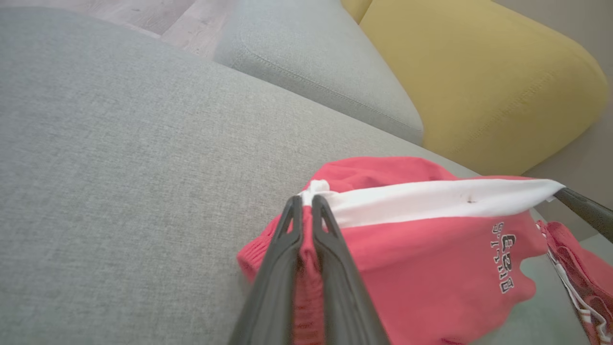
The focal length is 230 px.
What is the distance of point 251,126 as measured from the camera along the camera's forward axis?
227 millimetres

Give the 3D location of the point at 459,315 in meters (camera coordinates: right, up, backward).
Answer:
(0.111, -0.096, -0.165)

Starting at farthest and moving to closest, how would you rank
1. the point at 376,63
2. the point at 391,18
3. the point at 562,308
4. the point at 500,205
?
the point at 391,18 > the point at 376,63 > the point at 562,308 > the point at 500,205

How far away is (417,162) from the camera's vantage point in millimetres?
253

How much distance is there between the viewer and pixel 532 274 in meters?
0.298

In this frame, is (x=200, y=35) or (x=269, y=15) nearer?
(x=269, y=15)

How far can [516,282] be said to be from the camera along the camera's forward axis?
0.666 feet

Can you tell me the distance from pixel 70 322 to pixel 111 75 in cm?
19.4

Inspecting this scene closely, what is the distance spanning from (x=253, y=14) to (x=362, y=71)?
292 millimetres

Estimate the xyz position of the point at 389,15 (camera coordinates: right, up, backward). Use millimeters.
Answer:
(380, 766, -1048)

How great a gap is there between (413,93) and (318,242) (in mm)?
849

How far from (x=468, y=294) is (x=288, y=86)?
439mm

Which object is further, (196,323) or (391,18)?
(391,18)

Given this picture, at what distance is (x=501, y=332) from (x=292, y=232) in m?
0.254

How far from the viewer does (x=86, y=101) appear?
0.544 feet

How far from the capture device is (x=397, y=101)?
60.1 centimetres

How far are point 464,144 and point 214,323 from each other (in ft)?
2.274

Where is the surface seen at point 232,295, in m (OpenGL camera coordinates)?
(-0.042, -0.063, -0.129)

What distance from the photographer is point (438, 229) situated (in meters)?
0.131

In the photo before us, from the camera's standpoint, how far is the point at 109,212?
127mm

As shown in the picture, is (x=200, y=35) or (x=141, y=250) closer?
(x=141, y=250)

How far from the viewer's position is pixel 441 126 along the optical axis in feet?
2.143

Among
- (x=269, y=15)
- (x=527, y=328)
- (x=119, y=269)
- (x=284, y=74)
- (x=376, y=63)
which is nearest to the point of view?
(x=119, y=269)
